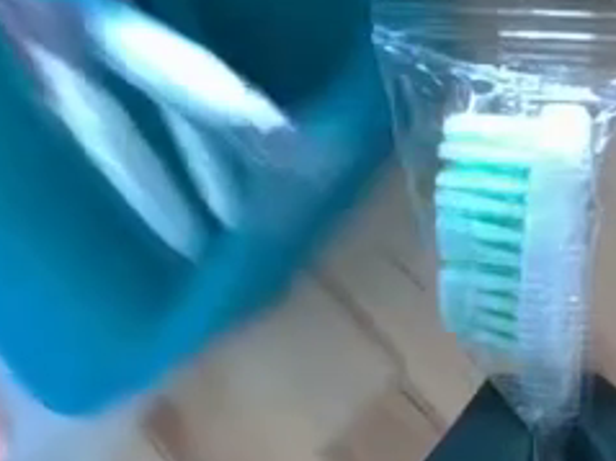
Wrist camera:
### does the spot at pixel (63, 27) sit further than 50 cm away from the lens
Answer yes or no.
no

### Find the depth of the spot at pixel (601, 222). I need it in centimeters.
About 19.1 cm.

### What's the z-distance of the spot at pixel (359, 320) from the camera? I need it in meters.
Depth: 0.230 m.

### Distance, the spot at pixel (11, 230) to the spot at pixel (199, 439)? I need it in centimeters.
It comes to 8.1 cm.

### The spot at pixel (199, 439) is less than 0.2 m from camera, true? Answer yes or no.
no

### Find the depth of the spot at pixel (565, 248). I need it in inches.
It's about 3.5 in away.

